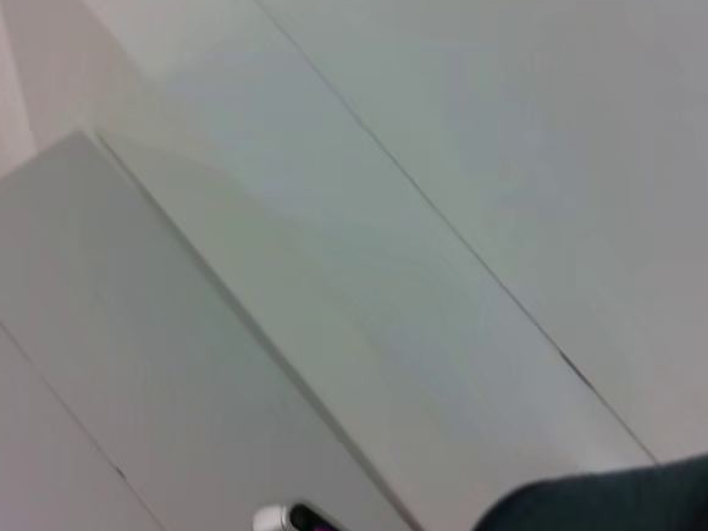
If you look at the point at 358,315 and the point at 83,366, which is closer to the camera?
the point at 358,315

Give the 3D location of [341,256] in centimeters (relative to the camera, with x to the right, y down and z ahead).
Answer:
(-1.7, -1.1, 95.0)

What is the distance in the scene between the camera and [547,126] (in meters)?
0.560

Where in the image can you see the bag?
(615,513)

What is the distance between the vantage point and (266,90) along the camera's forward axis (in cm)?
84.1

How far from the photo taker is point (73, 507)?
4.329 ft

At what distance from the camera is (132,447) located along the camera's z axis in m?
1.358

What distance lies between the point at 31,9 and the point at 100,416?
0.723 m

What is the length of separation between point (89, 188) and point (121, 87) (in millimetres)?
323

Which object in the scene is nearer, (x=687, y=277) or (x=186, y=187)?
(x=687, y=277)

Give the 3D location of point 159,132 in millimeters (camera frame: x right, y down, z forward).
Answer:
(-304, -208, 1159)

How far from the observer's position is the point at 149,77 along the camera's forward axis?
3.504ft

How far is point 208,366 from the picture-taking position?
4.617 feet

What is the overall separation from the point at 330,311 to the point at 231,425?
17.03 inches

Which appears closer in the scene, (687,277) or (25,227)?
(687,277)

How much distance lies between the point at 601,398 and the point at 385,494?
763mm

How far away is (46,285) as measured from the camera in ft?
4.563

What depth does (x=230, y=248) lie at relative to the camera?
122.8 cm
